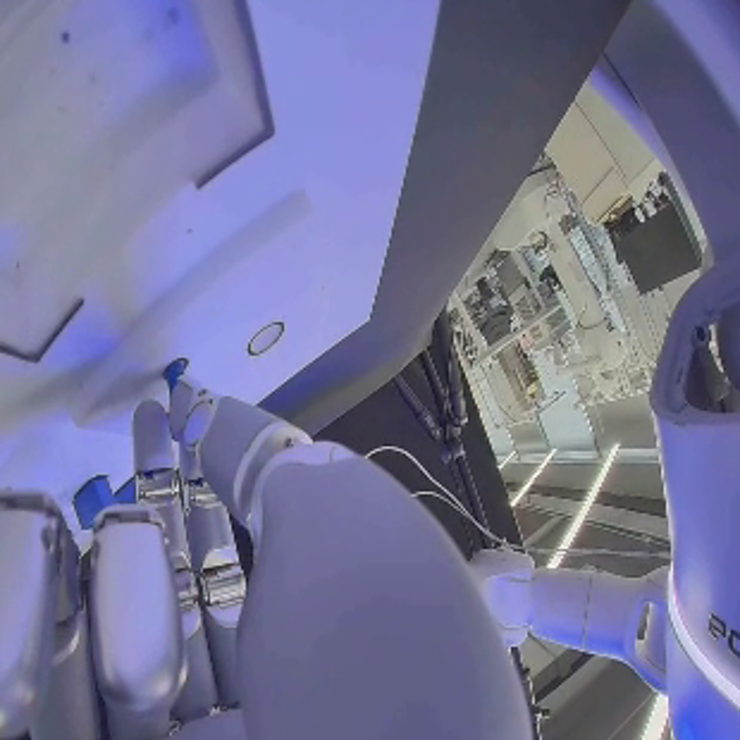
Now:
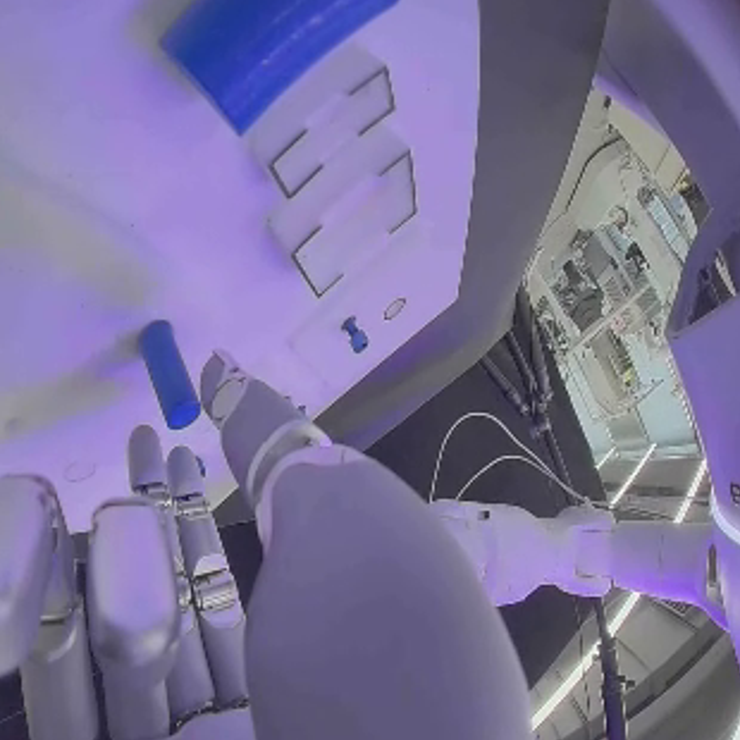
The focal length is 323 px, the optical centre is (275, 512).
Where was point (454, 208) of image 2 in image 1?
[379, 178]
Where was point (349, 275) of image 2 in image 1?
[155, 294]
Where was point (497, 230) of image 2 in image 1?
[437, 231]
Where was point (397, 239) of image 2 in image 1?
[261, 221]
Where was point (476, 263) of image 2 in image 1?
[401, 275]
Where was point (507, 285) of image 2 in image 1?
[429, 307]
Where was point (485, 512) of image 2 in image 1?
hidden
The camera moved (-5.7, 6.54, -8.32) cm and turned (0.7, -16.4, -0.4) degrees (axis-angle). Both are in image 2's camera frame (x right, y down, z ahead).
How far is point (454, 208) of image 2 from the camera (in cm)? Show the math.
Match in image 1: (379, 178)
Lens distortion: too large to triangulate
Depth by eye ≈ 16.5 cm
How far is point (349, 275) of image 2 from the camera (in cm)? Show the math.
Match in image 1: (155, 294)
Lens distortion: too large to triangulate
Depth by eye ≈ 17.9 cm
